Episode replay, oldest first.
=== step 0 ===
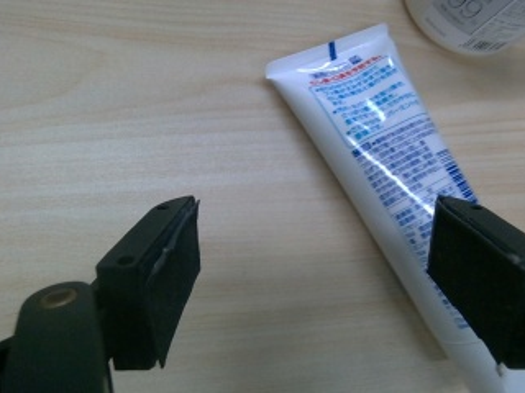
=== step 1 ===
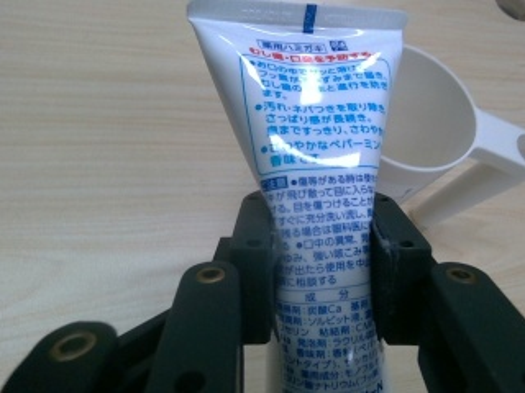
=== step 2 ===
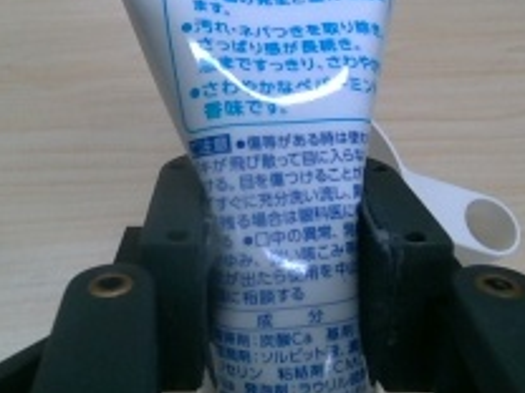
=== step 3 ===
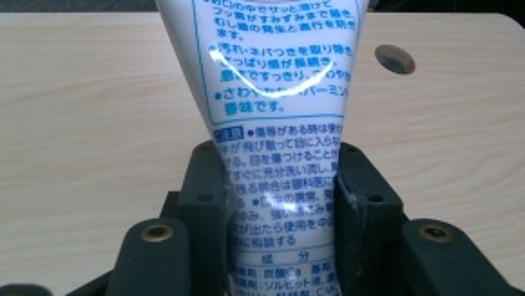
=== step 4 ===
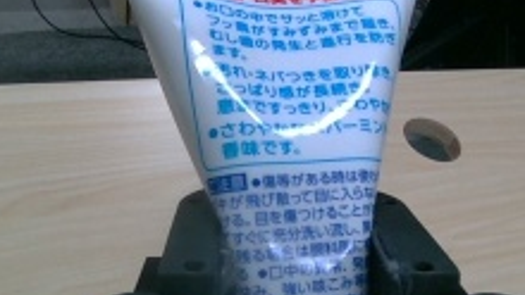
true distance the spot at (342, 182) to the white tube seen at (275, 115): 16 millimetres
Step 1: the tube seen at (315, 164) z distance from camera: 85 millimetres
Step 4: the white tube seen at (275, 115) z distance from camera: 90 millimetres
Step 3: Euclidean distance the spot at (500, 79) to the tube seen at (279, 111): 488 millimetres
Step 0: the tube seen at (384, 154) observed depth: 132 millimetres
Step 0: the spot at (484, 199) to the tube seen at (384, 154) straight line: 71 millimetres
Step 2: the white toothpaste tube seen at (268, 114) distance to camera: 87 millimetres
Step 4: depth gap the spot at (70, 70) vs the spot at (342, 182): 1226 millimetres
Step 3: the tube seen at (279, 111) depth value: 88 millimetres
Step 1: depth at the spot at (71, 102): 241 millimetres
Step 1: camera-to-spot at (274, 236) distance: 88 millimetres
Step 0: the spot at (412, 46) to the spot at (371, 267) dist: 109 millimetres
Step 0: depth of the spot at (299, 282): 148 millimetres
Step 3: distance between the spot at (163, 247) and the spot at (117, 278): 10 millimetres
